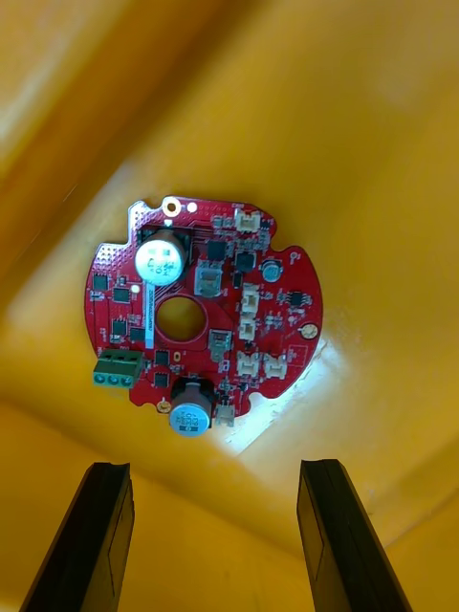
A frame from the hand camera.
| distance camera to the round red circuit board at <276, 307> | 5.5 in. |
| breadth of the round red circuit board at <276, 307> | 3.6 in. |
